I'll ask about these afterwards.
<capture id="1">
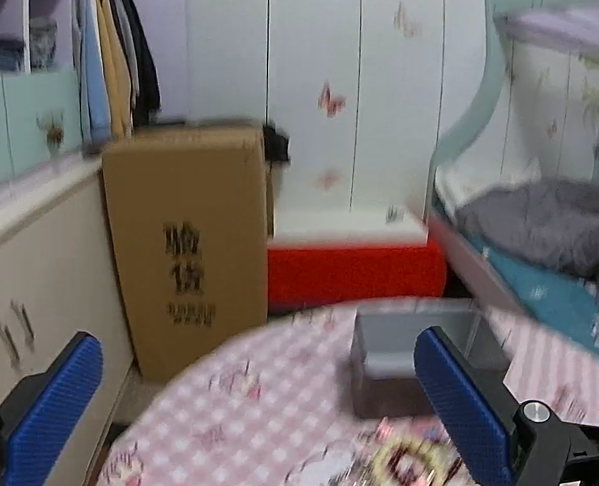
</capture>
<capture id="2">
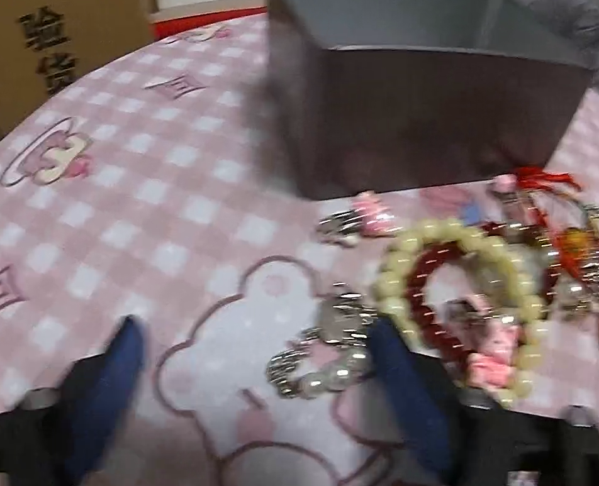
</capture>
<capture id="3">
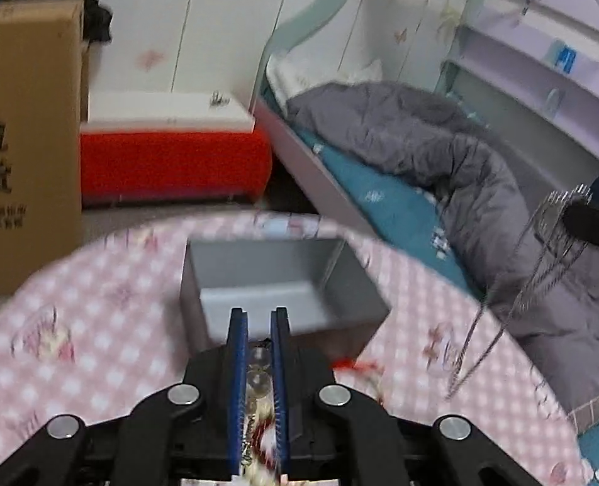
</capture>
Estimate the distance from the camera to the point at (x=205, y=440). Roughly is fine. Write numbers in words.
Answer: Seven centimetres
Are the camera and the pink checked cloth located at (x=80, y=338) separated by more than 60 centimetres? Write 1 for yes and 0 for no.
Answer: 0
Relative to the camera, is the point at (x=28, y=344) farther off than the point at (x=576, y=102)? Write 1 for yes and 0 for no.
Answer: 0
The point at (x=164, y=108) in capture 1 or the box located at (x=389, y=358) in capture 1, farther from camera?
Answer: The point at (x=164, y=108) in capture 1
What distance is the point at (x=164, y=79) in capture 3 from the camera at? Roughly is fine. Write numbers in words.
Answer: One hundred forty-three centimetres
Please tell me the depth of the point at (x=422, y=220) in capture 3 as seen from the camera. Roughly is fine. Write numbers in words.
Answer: One hundred fourteen centimetres
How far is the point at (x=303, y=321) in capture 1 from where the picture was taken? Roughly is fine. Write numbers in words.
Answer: Forty-eight centimetres
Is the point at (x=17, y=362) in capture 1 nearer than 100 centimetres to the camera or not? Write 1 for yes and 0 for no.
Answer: 1
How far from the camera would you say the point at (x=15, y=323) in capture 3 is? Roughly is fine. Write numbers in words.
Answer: Twenty-five centimetres
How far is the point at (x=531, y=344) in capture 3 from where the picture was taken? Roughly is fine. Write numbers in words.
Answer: Seventy centimetres
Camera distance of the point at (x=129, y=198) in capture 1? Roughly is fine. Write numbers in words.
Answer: Ninety-six centimetres
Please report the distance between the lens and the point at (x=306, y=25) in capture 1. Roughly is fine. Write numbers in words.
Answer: One hundred forty-three centimetres
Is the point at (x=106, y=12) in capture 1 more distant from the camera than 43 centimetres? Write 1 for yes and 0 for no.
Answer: 1
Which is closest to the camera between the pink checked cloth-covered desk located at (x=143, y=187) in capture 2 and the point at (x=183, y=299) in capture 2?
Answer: The point at (x=183, y=299) in capture 2
